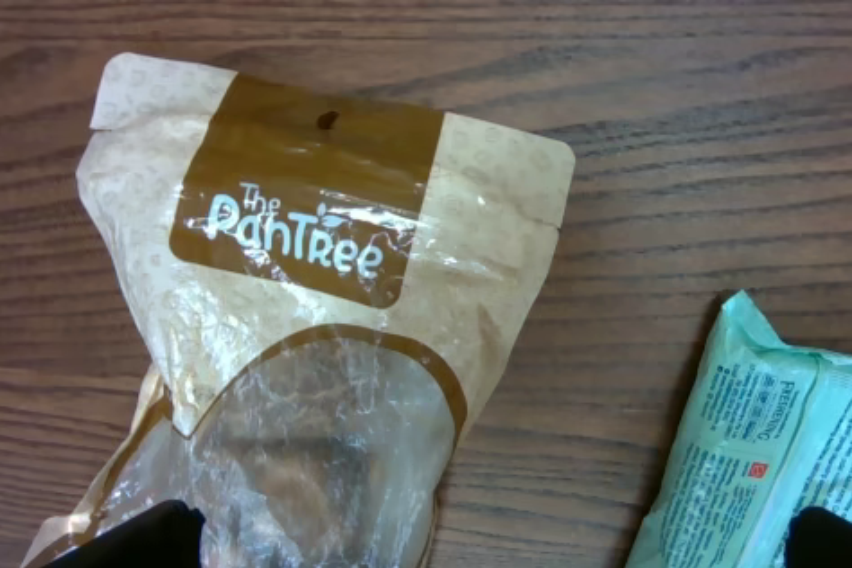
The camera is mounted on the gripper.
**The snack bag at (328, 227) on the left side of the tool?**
yes

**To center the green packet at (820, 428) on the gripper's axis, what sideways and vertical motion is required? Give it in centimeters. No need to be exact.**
Shift 9 cm right and 3 cm down.

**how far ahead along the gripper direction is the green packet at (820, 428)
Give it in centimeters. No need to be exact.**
That'd be 7 cm.

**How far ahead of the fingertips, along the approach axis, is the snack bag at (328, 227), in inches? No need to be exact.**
4 in from the fingertips.

